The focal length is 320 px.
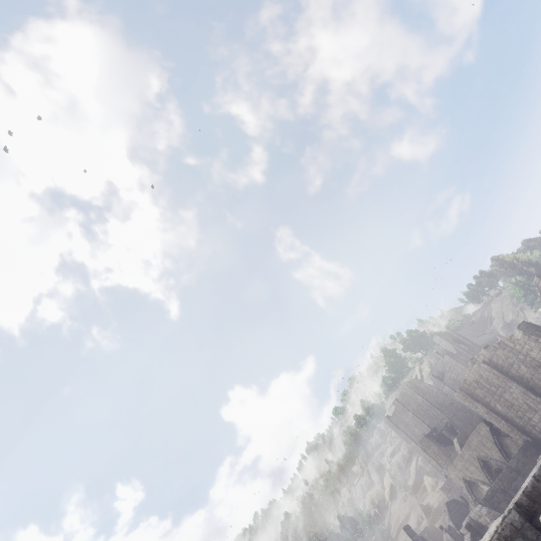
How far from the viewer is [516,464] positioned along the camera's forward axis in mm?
28181

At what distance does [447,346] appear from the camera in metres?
60.7

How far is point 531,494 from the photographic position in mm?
9908

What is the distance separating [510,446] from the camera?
32.0 metres

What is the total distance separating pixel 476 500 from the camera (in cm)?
3656

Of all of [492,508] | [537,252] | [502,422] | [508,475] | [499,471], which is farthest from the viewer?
[537,252]

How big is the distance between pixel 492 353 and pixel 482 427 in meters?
9.39

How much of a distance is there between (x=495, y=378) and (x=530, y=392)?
8.07 feet

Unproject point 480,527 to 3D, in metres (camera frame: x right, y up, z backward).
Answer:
(15.42, -18.68, -24.79)

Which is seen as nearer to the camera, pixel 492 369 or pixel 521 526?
pixel 521 526

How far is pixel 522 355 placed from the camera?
27.3 metres

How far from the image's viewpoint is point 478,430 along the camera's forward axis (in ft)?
111

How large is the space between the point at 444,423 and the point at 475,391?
23.1m

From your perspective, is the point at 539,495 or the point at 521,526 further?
the point at 539,495

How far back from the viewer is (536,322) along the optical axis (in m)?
76.4

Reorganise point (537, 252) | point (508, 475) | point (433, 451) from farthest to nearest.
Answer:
point (537, 252), point (433, 451), point (508, 475)

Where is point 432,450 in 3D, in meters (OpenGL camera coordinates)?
(24.58, -27.12, -50.53)

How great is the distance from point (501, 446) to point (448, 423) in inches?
735

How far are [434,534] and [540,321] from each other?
4973cm

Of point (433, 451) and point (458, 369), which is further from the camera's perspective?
point (458, 369)

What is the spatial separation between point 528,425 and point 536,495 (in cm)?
2561

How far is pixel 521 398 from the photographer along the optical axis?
2844 centimetres

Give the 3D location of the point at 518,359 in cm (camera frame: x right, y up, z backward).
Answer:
(2059, -725, -2768)
